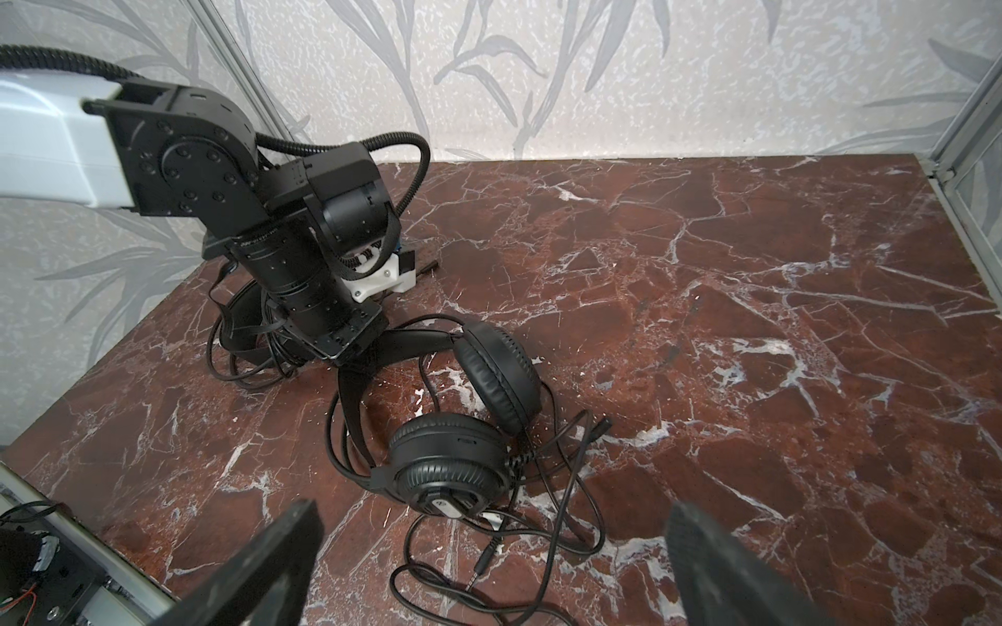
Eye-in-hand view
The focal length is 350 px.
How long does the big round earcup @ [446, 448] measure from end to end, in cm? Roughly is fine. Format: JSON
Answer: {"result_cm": 8}
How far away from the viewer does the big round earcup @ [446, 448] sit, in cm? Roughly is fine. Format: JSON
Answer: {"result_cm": 24}
